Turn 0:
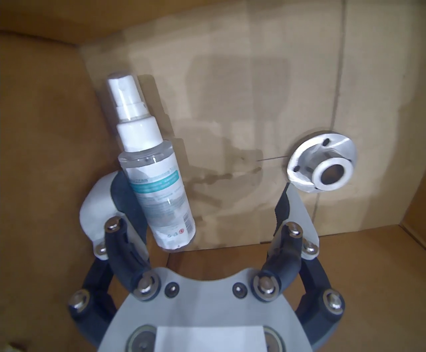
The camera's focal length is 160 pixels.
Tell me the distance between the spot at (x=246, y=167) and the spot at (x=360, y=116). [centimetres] 10.0
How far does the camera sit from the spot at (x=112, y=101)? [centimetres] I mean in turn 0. 11.9
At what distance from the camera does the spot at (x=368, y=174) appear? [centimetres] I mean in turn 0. 14.3
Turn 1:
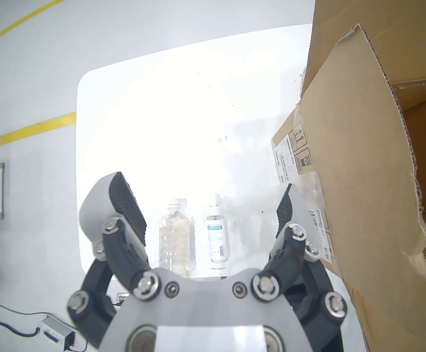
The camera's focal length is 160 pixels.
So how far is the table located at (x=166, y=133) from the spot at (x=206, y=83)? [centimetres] 16.3
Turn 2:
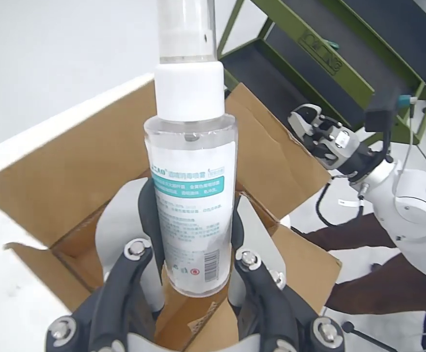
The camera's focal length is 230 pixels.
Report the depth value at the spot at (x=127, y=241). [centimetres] 9.1
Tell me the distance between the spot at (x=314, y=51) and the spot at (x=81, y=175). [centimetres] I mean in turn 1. 54.4
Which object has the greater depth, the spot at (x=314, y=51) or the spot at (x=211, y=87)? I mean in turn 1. spot at (x=211, y=87)
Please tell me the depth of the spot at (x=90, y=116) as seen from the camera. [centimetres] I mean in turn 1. 43.4
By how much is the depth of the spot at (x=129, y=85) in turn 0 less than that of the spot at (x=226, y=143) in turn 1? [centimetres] 29.1
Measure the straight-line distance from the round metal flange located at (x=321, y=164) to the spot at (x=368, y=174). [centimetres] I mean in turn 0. 7.4
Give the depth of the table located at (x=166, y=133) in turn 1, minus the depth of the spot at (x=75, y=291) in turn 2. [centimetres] 15.6
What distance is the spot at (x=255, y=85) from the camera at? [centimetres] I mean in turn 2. 110.4
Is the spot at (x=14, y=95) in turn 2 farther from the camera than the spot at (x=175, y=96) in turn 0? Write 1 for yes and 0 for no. 1
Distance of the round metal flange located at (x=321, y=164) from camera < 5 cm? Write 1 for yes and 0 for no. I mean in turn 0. 0
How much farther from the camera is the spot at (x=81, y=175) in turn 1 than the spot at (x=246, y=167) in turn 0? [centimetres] 27.7
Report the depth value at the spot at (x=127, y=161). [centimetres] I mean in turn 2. 35.3
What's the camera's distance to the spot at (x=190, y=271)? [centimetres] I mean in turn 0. 18.4
